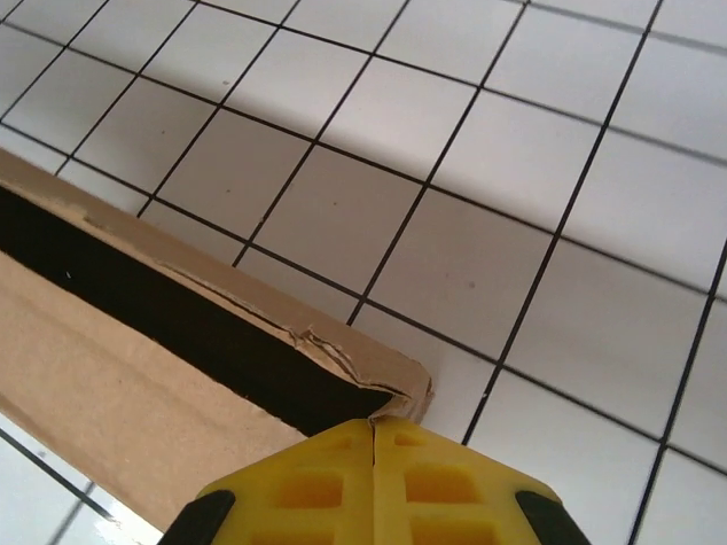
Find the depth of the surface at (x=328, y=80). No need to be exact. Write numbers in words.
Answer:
Thirty-nine centimetres.
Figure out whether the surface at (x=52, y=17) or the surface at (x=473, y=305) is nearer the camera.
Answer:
The surface at (x=473, y=305).
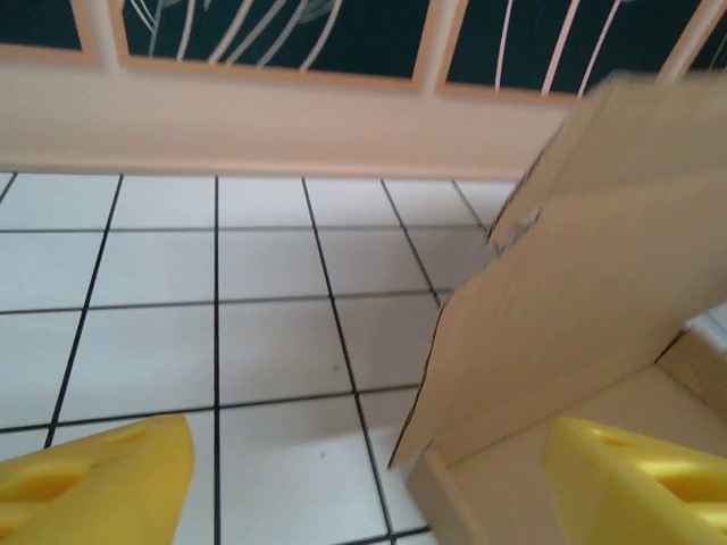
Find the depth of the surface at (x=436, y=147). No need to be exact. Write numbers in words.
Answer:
Sixty centimetres.
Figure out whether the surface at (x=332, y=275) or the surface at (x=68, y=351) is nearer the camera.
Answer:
The surface at (x=68, y=351).
